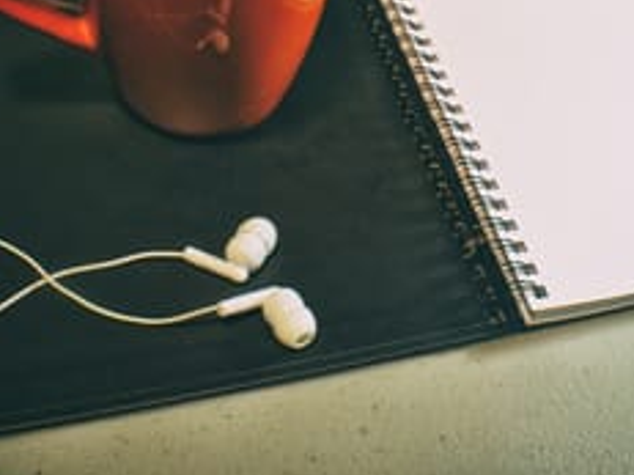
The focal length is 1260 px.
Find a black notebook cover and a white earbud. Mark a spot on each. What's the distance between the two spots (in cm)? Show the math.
Black notebook cover: at (78, 201), depth ≈ 37.3 cm
White earbud: at (275, 314), depth ≈ 35.1 cm
Gap in the image plane ≈ 6.7 cm
Depth gap = 37.3 − 35.1 = 2.2 cm
Distance = √(gap in the image plane² + depth gap²) = √(6.7² + 2.2²) = 7.1 cm
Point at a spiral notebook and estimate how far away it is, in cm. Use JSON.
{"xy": [363, 168], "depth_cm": 39.1}
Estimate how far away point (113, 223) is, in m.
0.369
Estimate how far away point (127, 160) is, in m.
0.384
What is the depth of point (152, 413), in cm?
34.2
